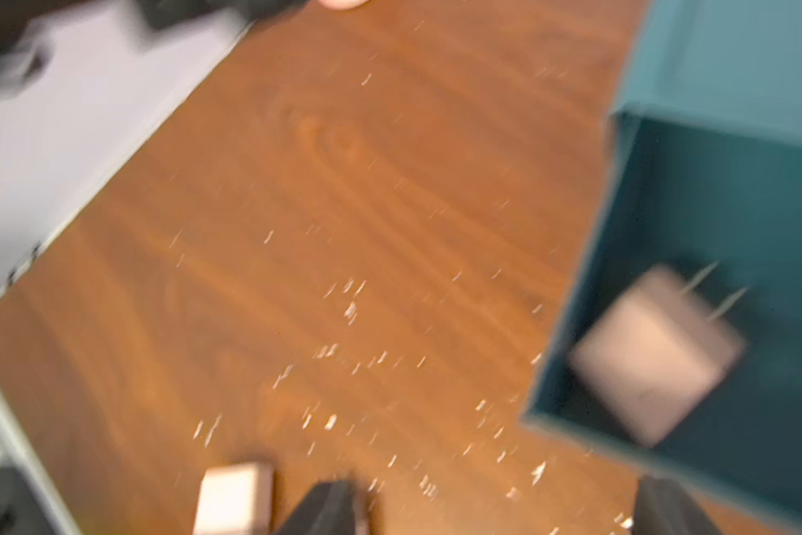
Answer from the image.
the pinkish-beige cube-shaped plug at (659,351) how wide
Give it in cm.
Around 5.0 cm.
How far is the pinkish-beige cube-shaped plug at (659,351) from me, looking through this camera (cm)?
Around 18.6 cm.
